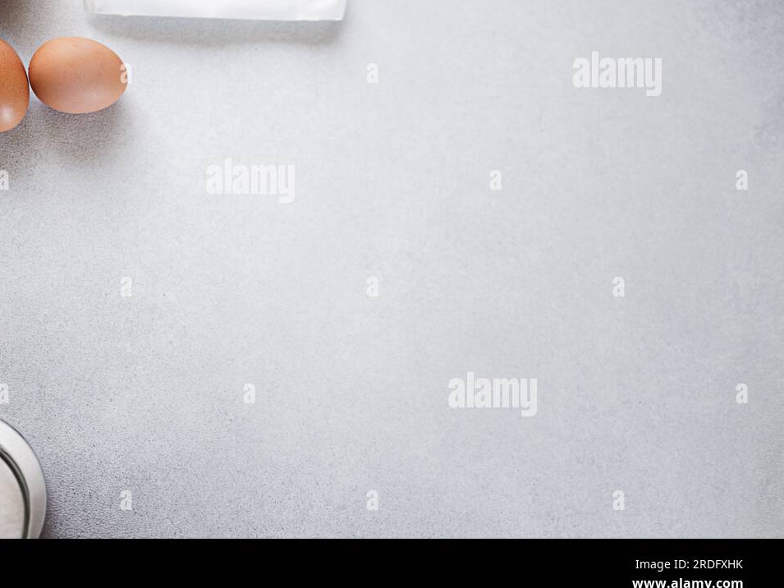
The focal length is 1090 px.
What depth does the camera see the brown egg located at (76,75) at? Spell it out.
sixty-one centimetres
width of the brown egg located at (76,75)? Spell it out.
four centimetres
